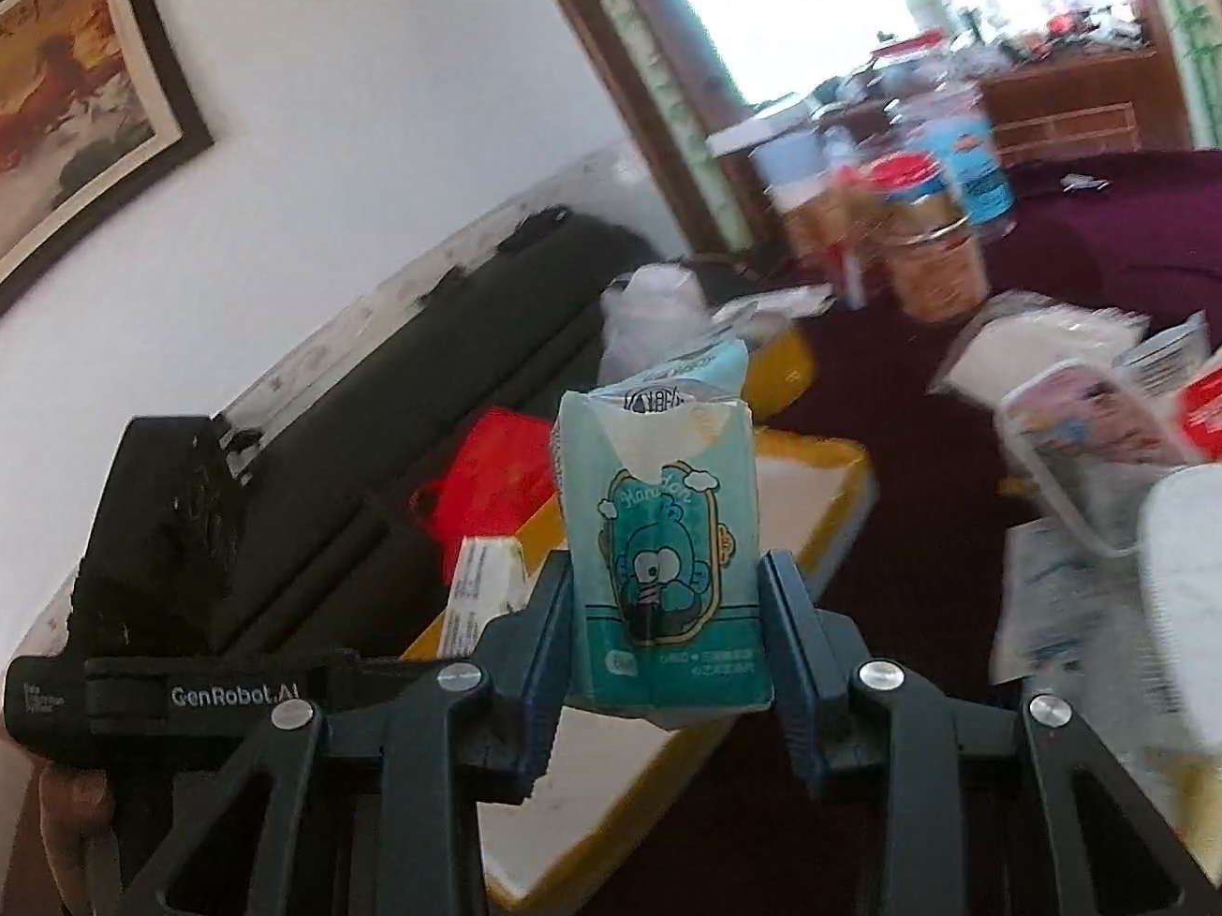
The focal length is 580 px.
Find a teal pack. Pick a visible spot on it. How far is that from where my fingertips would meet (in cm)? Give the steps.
Where the fingertips would meet: at (674, 573), depth ≈ 12.9 cm
Teal pack: at (659, 450), depth ≈ 11.5 cm
Ahead = object depth - fingertip depth = 11.5 - 12.9 = -1.4 cm
Right of the fingertips ≈ -0.3 cm
Down from the fingertips ≈ -2.9 cm
Distance = √(ahead² + right² + down²) = √((-1.4)² + (-0.3)² + (-2.9)²) = 3.2 cm
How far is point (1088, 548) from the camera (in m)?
0.18
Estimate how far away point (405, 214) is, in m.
1.34
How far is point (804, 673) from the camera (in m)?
0.08
